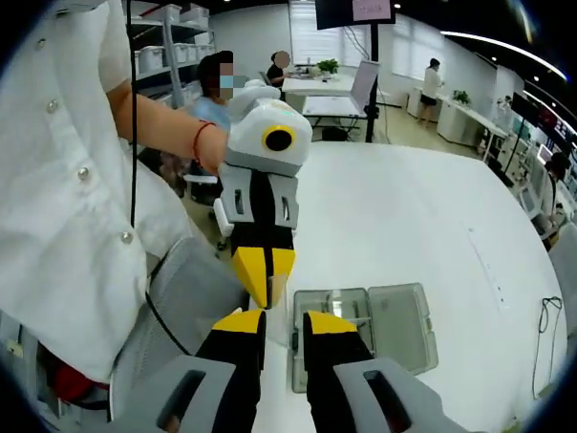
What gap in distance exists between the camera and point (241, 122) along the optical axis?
6.11 inches

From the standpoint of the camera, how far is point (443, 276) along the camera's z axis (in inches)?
12.85

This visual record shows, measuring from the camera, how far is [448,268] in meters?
0.34

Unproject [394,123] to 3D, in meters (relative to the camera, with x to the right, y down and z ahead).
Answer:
(1.926, -1.699, 3.055)

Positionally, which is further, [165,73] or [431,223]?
[165,73]

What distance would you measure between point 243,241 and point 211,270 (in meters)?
0.17

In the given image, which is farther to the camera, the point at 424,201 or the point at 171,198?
the point at 424,201

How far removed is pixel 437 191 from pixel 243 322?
0.68 meters

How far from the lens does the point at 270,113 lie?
5.77 inches

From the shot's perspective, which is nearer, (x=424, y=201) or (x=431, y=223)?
(x=431, y=223)

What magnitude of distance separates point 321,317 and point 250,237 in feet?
0.28

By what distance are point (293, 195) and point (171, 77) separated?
2.17 meters

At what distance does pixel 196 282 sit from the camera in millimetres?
258

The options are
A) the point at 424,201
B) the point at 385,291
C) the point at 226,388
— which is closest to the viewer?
the point at 226,388

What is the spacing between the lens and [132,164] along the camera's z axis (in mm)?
203

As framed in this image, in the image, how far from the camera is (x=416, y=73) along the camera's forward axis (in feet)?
10.48

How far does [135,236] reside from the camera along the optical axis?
168mm

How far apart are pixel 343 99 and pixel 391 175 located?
0.55 m

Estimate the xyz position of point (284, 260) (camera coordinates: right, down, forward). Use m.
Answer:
(-0.003, 0.036, 0.161)

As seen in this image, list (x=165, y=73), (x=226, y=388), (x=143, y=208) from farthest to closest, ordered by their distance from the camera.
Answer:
(x=165, y=73) > (x=143, y=208) > (x=226, y=388)

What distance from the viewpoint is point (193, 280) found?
0.836 feet

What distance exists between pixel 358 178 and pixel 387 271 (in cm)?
31.6

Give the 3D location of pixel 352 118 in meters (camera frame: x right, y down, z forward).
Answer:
(0.260, -0.403, 0.729)
